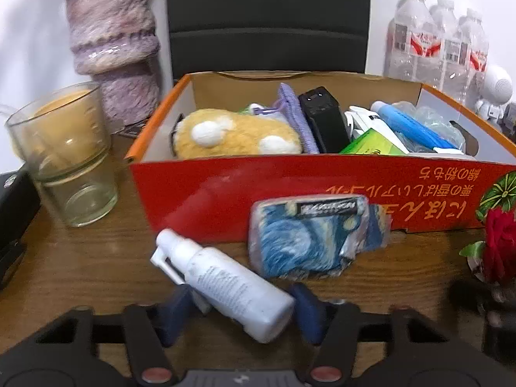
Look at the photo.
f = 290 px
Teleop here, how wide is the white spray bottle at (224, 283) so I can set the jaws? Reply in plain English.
It measures about 27 mm.
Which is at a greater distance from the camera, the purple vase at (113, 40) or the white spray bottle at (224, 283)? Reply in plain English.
That's the purple vase.
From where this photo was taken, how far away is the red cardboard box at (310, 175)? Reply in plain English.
157 mm or so.
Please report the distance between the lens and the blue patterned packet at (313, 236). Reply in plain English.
161 mm or so.
